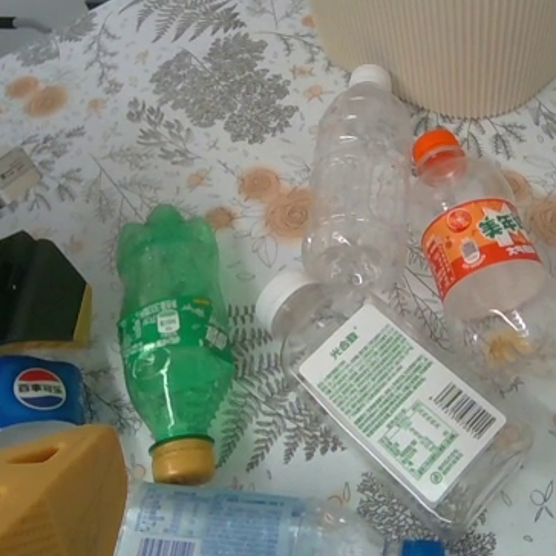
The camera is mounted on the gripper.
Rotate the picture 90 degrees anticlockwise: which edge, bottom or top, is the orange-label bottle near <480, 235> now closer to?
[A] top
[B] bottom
A
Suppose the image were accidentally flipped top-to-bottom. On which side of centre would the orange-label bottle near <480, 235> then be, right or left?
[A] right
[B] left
A
